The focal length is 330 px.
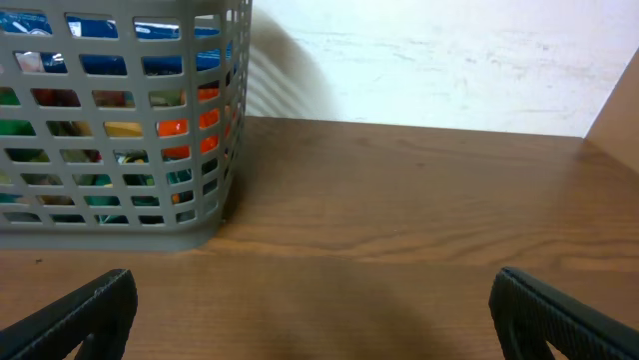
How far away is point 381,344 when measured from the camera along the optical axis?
10.10 inches

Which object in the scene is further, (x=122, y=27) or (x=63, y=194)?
(x=63, y=194)

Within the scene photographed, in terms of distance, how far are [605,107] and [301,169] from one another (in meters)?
0.588

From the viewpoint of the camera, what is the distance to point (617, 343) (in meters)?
0.055

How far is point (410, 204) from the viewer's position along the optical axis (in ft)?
1.363

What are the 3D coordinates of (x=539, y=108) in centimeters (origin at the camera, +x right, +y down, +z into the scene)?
(42.2, -13.2, 60.7)

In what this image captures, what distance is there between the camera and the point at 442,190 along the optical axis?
17.62 inches

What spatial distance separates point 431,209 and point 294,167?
7.75 inches

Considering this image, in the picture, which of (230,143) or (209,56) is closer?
(209,56)

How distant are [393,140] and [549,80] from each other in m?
0.304

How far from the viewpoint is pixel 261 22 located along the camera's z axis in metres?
0.526

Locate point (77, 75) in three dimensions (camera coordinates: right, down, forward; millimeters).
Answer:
(-148, -64, 199)

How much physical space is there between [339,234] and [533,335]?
0.281 metres

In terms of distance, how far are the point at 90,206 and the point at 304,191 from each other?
23.2cm

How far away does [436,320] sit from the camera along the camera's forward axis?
277 millimetres

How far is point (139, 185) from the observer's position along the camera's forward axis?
0.847 ft

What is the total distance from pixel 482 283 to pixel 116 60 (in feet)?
1.171

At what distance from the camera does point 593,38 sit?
53.9cm

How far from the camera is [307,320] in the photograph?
27.0 centimetres

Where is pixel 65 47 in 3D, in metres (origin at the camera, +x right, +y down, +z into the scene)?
(-0.148, -0.077, 0.188)

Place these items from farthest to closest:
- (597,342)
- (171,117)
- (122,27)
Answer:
(171,117), (122,27), (597,342)

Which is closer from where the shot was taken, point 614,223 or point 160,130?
point 160,130

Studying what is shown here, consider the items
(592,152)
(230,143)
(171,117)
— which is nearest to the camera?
(171,117)
